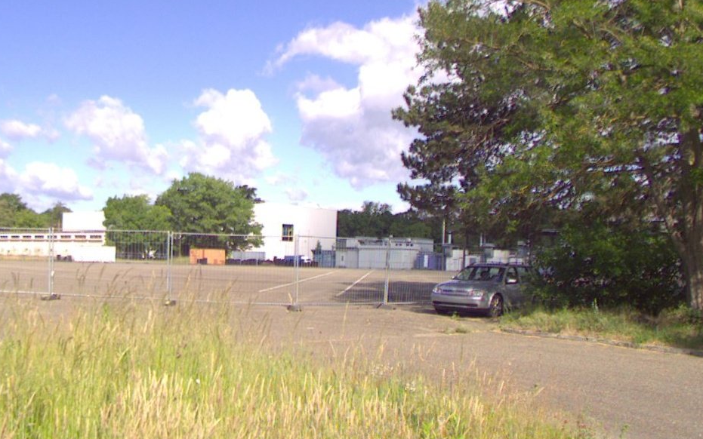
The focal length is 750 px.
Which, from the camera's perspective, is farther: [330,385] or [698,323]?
[698,323]

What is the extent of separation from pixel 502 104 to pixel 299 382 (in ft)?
68.5

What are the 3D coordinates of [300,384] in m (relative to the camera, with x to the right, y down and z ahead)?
(-0.43, 1.34, 6.33)

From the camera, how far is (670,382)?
10415 mm

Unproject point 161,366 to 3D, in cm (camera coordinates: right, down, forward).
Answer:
(-151, 113, 579)

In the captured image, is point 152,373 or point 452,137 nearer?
point 152,373

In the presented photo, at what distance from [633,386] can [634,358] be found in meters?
3.20

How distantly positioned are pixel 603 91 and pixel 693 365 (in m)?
5.41

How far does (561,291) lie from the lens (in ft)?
62.9

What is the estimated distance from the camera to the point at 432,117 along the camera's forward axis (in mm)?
26502

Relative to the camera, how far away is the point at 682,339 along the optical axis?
15479mm

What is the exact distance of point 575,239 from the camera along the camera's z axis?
18182mm

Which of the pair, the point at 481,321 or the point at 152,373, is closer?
the point at 152,373

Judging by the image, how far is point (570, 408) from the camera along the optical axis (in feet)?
27.3

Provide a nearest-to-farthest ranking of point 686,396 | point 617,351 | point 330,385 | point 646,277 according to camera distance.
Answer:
1. point 330,385
2. point 686,396
3. point 617,351
4. point 646,277

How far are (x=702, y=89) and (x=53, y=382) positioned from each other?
13.1 metres

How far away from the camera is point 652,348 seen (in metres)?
15.1

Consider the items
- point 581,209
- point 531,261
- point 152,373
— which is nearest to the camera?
point 152,373

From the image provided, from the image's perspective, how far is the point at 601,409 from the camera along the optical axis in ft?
27.5

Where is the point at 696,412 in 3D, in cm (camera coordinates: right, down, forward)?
(353, 197, 863)

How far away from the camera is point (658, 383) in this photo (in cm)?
1025

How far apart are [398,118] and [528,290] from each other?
9.08 m

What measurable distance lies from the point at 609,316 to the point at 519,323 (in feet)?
6.60
